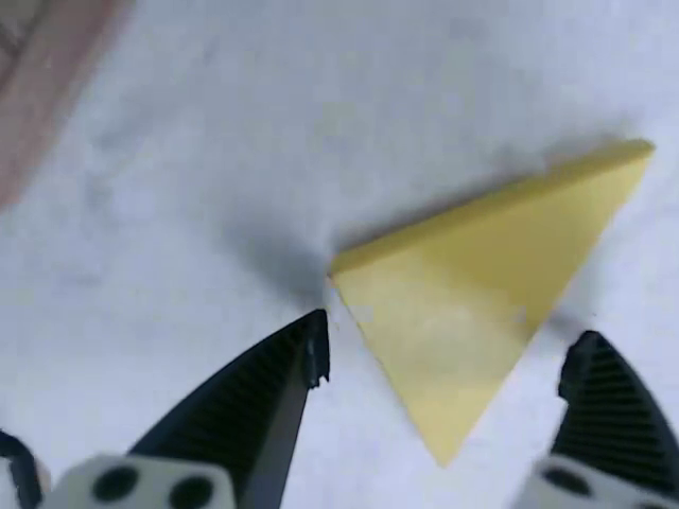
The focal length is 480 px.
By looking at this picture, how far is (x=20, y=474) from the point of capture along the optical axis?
0.182 meters

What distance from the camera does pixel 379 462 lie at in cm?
16.9

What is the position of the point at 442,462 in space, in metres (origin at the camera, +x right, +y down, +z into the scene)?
(0.031, 0.068, 0.157)

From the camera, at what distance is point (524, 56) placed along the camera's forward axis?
0.343ft

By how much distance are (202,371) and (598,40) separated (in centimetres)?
14.1

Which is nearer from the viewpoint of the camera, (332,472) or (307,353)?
(307,353)

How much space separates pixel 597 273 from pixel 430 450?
76mm

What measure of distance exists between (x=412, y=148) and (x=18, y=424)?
171 millimetres

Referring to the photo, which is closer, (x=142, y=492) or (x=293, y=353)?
(x=142, y=492)

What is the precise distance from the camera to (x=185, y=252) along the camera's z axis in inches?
5.35

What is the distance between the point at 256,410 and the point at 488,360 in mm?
73

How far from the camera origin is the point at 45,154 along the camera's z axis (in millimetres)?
125

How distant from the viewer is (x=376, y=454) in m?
0.167

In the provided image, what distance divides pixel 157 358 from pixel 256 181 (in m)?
0.071

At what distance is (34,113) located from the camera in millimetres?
117

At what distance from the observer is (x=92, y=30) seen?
10.8cm

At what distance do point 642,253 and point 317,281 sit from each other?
8.7 centimetres

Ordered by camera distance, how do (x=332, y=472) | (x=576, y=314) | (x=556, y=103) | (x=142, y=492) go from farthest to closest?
(x=332, y=472) → (x=576, y=314) → (x=556, y=103) → (x=142, y=492)

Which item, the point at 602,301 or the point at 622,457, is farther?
the point at 602,301

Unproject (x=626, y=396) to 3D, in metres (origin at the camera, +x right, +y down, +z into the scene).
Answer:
(0.056, 0.028, 0.097)

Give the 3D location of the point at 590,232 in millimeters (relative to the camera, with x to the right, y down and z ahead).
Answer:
(59, -5, 118)

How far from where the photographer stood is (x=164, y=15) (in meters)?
0.108

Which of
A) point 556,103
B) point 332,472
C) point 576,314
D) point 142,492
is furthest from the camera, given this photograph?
point 332,472
